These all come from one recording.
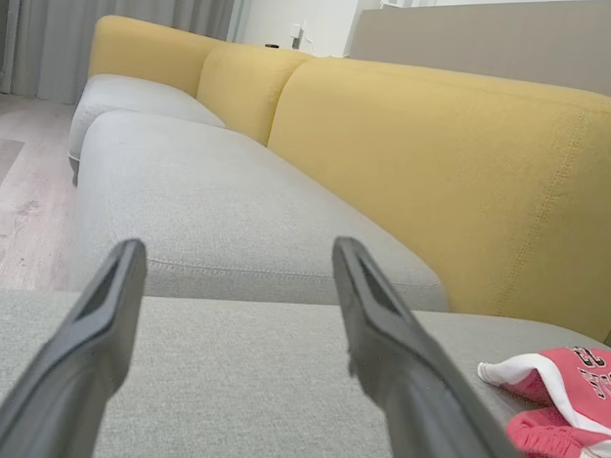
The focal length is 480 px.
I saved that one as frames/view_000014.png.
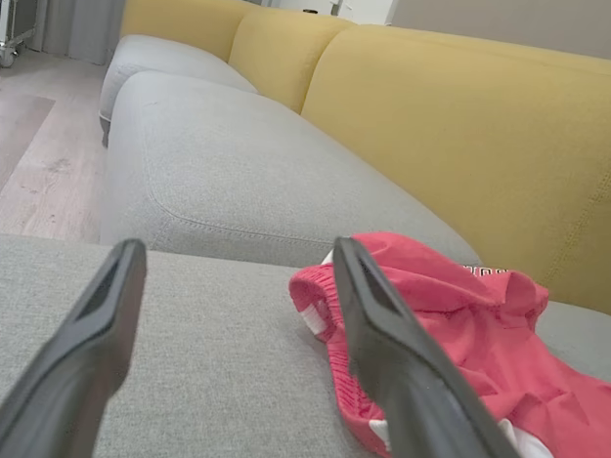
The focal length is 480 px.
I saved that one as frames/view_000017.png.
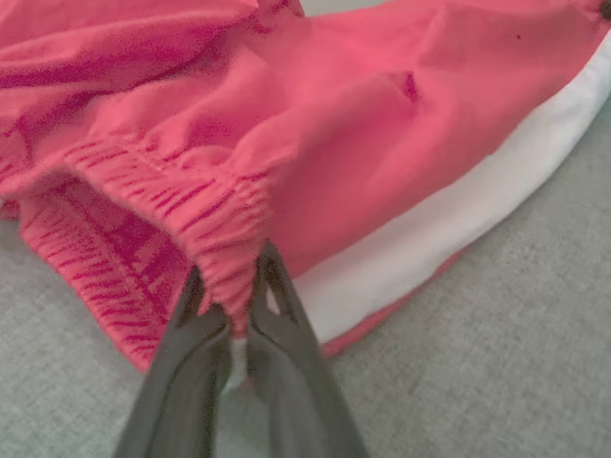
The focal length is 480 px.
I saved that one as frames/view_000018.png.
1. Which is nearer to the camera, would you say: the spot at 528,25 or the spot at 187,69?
spot at 187,69
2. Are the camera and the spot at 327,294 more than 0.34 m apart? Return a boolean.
False
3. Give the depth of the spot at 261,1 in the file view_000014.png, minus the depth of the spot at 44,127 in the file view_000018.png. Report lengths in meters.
2.70
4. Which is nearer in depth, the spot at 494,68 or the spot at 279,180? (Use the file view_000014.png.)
spot at 279,180
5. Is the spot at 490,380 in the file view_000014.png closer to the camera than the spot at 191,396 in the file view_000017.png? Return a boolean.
False
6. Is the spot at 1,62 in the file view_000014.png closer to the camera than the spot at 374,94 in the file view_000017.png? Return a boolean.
False
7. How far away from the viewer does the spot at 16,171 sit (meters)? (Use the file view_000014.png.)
1.63
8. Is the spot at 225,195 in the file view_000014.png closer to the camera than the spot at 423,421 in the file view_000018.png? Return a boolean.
False
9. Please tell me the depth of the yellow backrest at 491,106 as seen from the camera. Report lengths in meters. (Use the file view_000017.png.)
0.91
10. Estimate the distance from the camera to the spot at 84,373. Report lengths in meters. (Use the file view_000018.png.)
0.12
